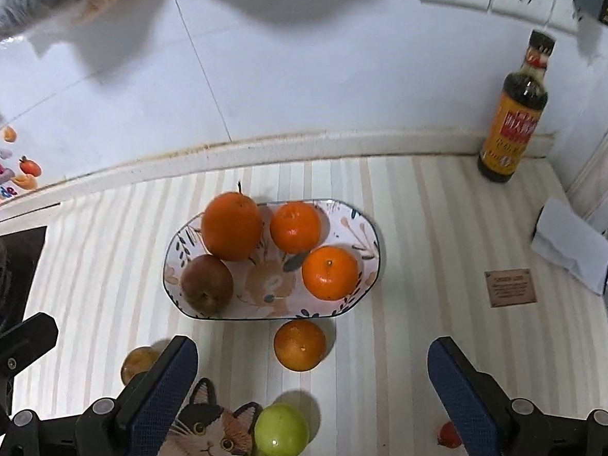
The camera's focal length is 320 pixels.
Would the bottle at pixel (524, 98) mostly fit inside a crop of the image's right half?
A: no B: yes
B
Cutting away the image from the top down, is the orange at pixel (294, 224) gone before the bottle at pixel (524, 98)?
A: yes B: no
B
